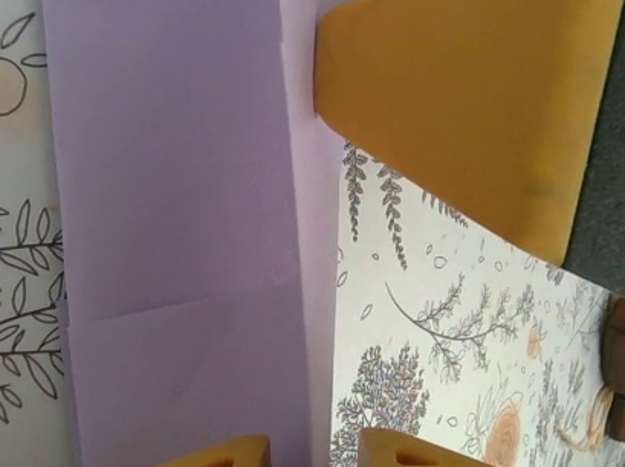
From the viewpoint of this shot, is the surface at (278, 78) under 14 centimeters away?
yes
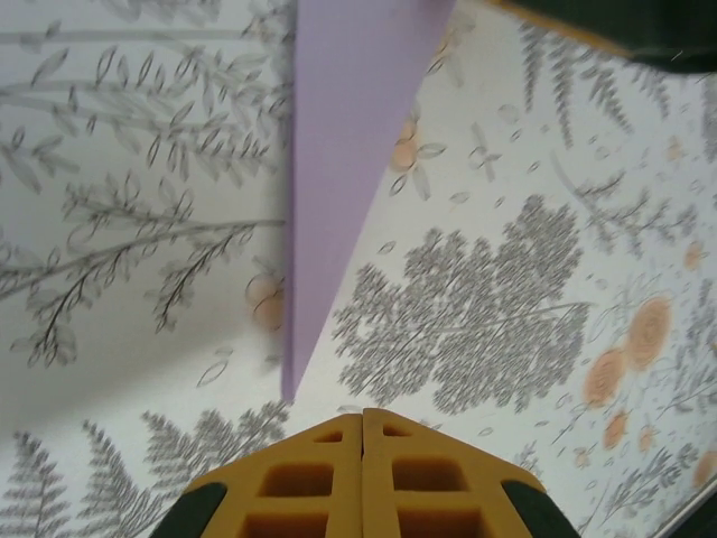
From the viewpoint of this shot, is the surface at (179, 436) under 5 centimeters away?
no
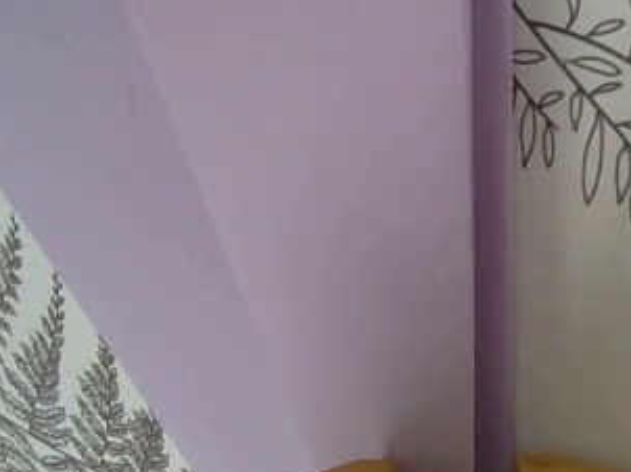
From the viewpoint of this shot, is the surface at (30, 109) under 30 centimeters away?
yes
